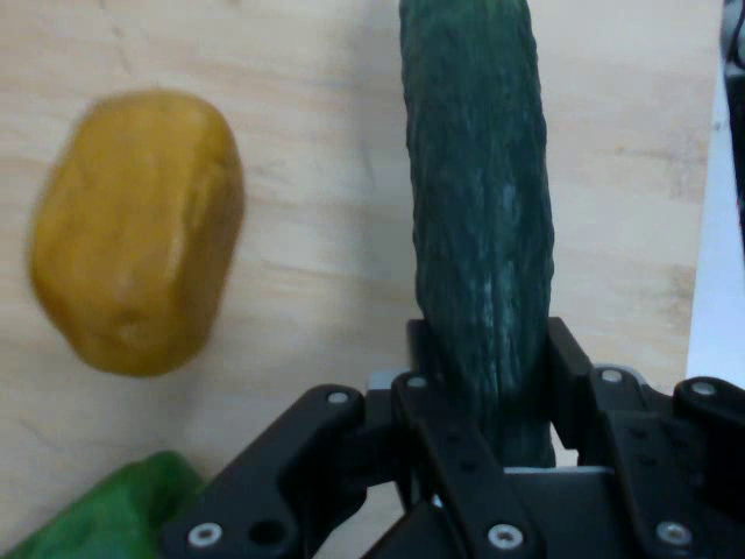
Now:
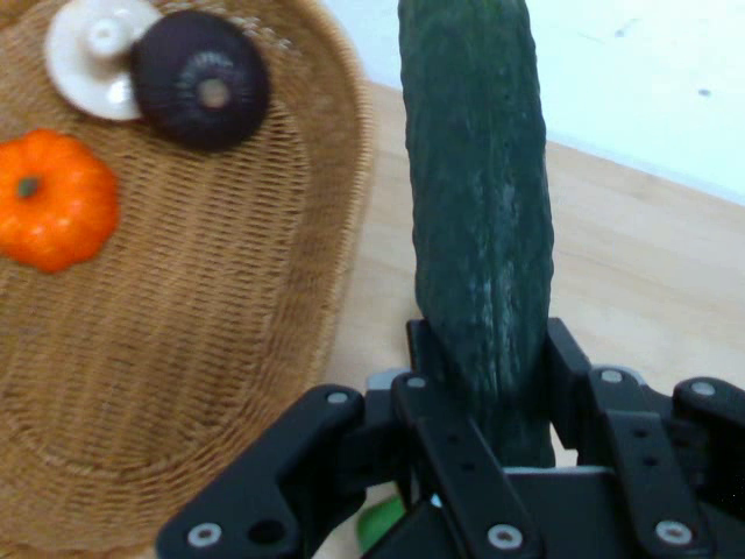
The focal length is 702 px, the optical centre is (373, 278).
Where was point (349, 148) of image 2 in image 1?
out of view
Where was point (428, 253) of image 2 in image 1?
moved
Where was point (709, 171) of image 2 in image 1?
out of view
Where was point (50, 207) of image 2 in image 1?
out of view
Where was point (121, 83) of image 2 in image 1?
out of view
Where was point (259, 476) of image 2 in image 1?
on the gripper
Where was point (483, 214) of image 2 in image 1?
moved
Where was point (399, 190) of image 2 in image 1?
out of view
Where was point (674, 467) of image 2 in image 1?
on the gripper
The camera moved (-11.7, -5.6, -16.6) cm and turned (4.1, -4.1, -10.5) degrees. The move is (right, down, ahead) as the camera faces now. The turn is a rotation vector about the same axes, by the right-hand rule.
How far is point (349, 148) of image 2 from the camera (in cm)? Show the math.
Match in image 1: out of view, so can't triangulate
Depth by eye ≈ 38.7 cm
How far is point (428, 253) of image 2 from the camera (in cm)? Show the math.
Match in image 1: it moved, so can't triangulate
Depth by eye ≈ 17.3 cm
